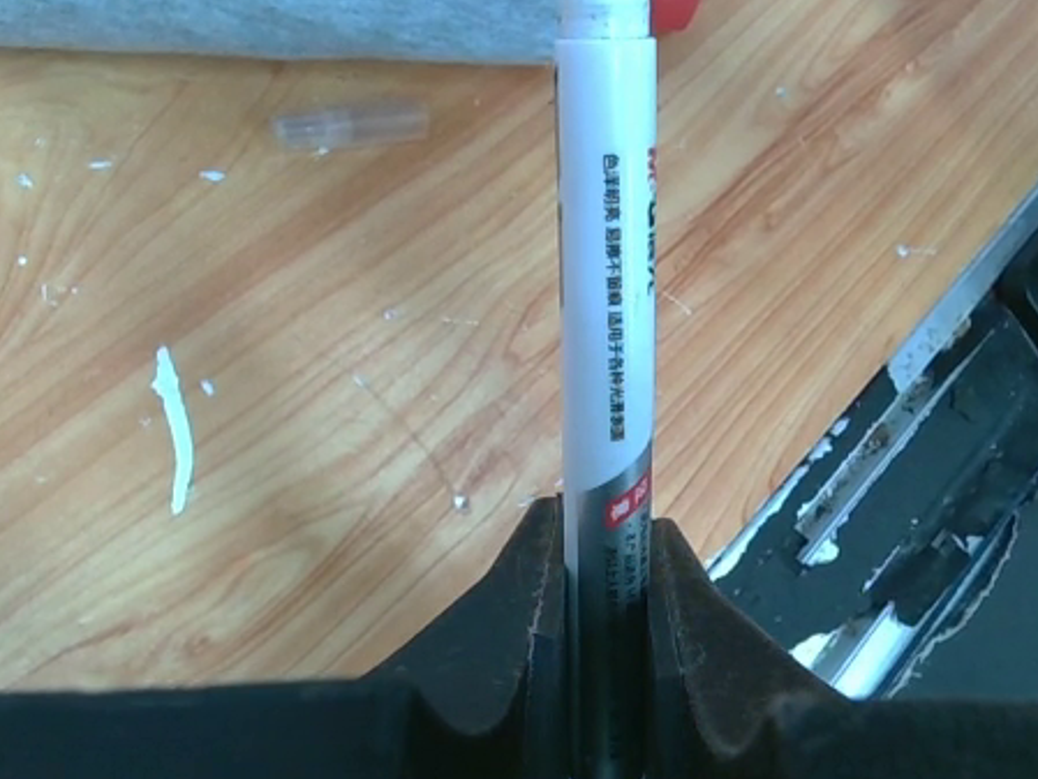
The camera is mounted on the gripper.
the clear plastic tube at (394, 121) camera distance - 20.3cm
